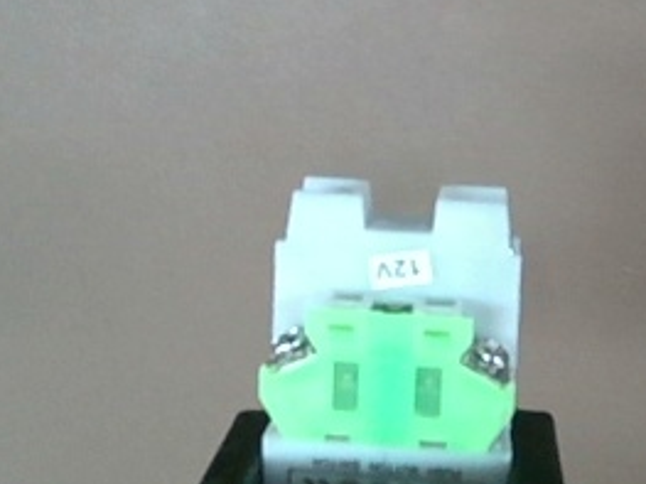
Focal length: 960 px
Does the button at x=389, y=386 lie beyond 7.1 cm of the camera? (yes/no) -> yes
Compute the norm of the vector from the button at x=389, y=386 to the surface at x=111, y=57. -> approximately 35 cm
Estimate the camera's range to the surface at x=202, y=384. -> approximately 48 cm
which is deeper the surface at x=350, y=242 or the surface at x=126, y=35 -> the surface at x=126, y=35
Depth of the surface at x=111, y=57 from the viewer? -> approximately 46 cm
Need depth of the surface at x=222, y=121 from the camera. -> approximately 45 cm
